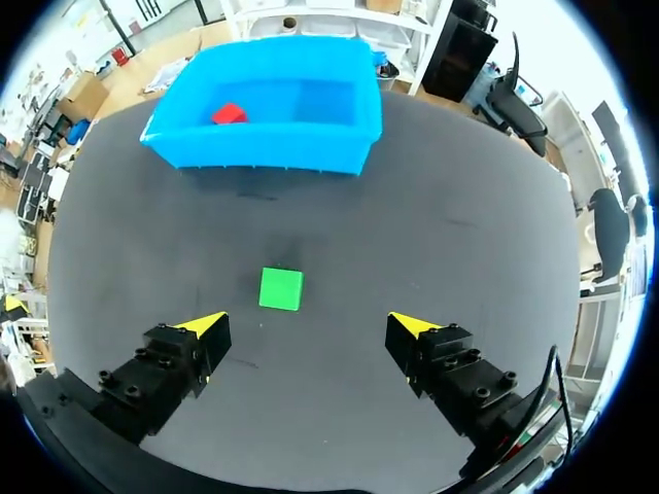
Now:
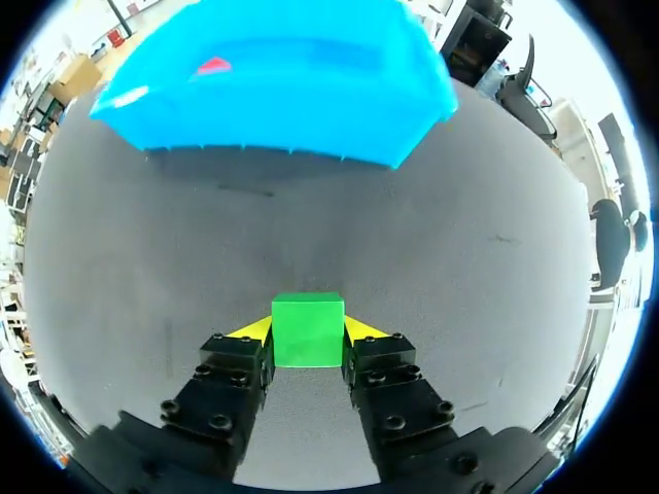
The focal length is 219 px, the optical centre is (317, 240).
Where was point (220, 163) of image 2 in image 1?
[238, 178]
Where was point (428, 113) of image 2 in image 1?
[364, 138]
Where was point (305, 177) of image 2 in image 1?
[295, 186]
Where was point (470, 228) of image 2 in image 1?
[421, 215]
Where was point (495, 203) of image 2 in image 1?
[447, 194]
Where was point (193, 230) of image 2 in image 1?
[219, 223]
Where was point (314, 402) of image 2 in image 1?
[305, 348]
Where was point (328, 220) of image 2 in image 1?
[311, 213]
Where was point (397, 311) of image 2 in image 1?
[363, 275]
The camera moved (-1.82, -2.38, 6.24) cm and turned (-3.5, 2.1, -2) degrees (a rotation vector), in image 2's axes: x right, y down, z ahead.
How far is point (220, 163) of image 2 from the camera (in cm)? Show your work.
Match in image 1: (238, 178)
Lens distortion: too large to triangulate
Estimated depth: about 13.2 cm
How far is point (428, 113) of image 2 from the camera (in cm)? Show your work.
Match in image 1: (364, 138)
Lens distortion: too large to triangulate
Estimated depth: about 7.6 cm
